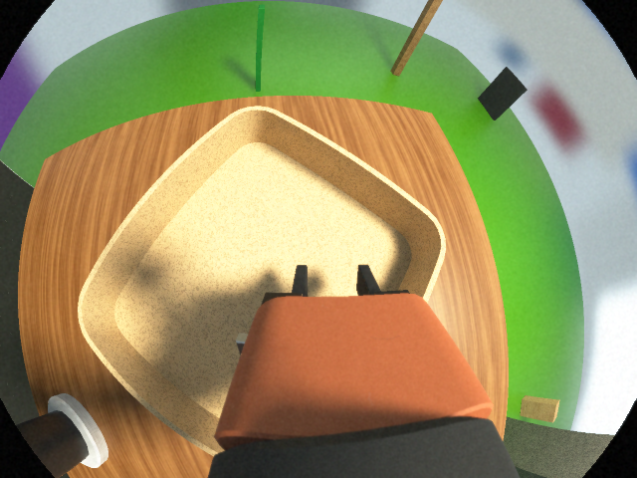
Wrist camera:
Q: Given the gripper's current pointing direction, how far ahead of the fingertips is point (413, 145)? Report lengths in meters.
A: 0.150 meters
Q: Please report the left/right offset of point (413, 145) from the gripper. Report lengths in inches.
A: Right 4.5 inches
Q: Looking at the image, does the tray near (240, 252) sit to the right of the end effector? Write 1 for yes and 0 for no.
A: 0
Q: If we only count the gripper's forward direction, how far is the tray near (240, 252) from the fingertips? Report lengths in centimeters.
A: 3.2 centimeters
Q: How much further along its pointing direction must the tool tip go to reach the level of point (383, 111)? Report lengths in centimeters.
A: 17.9 centimeters
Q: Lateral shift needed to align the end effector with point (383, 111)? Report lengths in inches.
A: Right 3.2 inches
